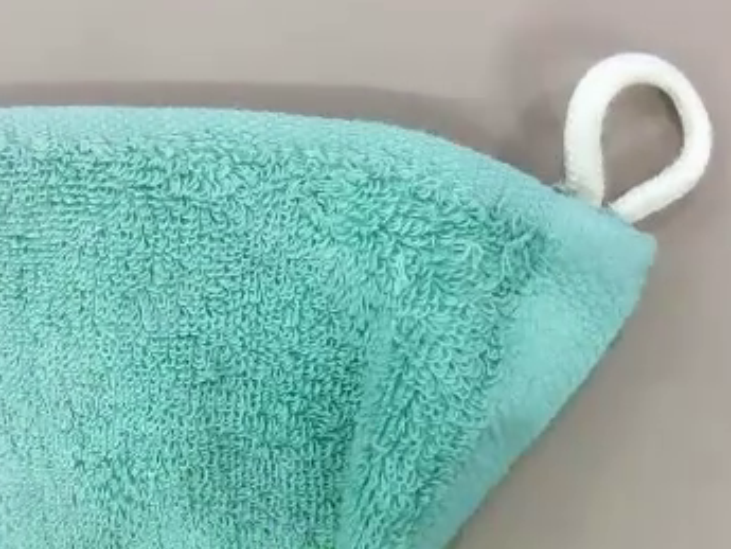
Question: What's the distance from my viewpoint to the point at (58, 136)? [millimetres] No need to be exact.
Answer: Around 128 mm

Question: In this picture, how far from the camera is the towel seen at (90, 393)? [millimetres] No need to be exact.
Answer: Around 134 mm

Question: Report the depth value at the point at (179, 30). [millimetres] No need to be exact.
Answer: Around 132 mm

